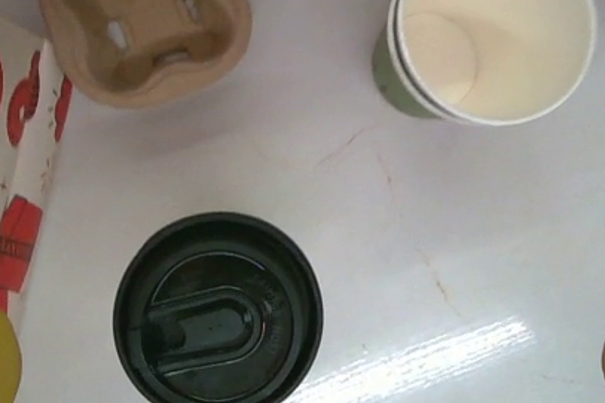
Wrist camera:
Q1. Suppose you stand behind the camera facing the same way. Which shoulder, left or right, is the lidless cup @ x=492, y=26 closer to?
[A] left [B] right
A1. [B] right

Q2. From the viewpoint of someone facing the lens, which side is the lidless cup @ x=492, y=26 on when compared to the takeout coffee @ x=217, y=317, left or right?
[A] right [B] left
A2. [B] left

